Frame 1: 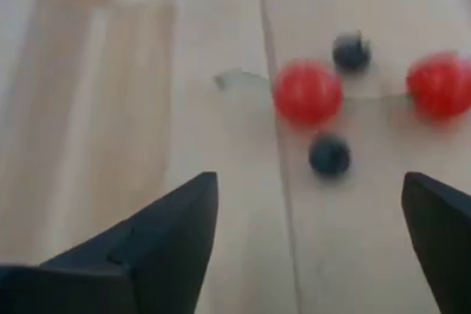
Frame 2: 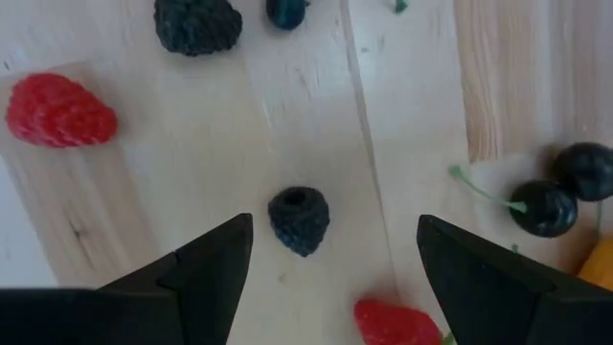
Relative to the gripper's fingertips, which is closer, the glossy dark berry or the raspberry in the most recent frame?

glossy dark berry

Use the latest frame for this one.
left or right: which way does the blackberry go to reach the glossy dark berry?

right

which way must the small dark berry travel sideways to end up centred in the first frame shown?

left

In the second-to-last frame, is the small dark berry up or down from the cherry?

down

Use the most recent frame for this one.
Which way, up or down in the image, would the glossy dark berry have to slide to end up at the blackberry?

up

